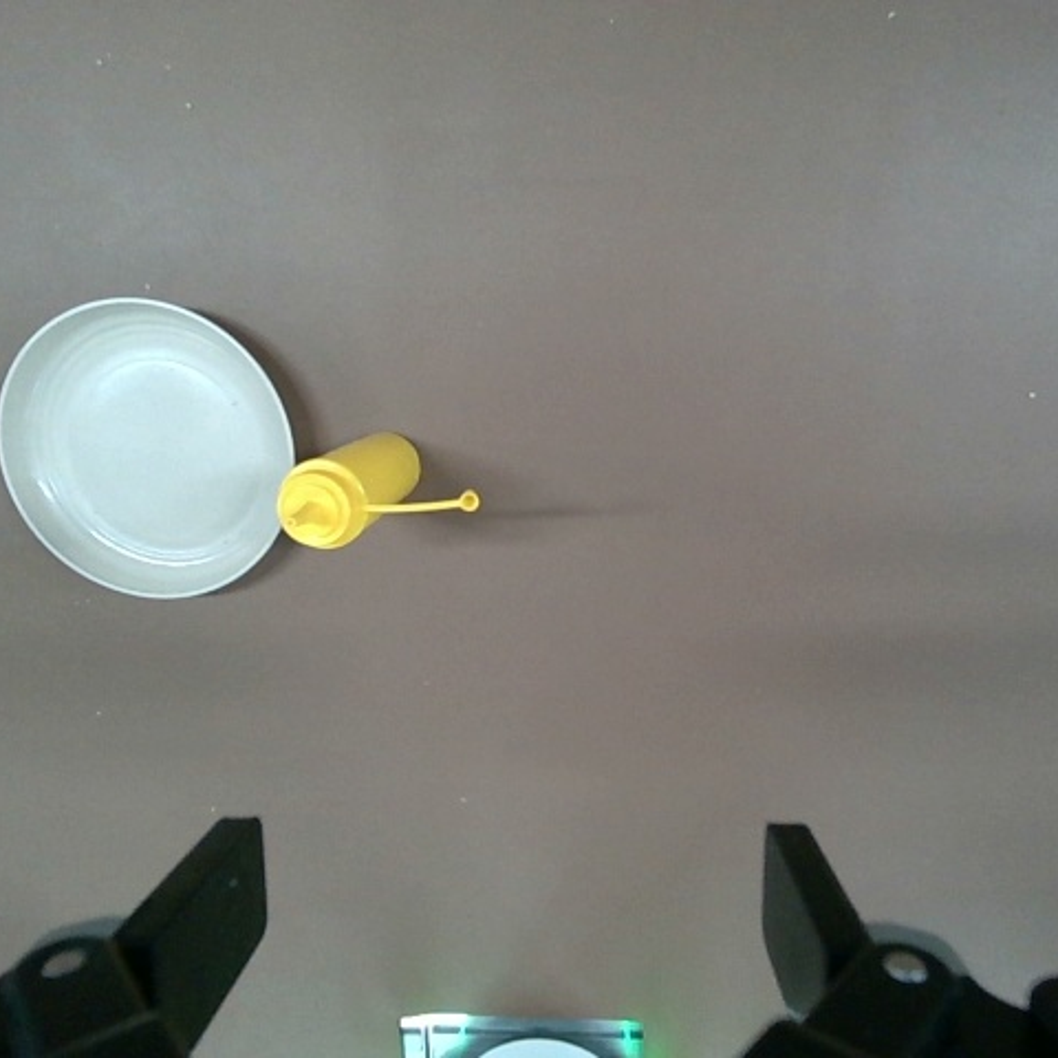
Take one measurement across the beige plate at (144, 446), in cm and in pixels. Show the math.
True size ≈ 19.8 cm
Opposite edges: (109, 588), (175, 307)
Size in the image = √((175 - 109)² + (588 - 307)²) = 289 px
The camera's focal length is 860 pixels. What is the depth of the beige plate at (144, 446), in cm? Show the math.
Depth = focal length × true size / size in the image = 860 × 19.8 / 289 = 58.9 cm
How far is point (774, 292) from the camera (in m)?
0.54
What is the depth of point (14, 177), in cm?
54.1
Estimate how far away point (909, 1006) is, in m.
0.10
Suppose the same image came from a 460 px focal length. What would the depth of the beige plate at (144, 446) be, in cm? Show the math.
Depth = focal length × true size / size in the image = 460 × 19.8 / 289 = 31.5 cm
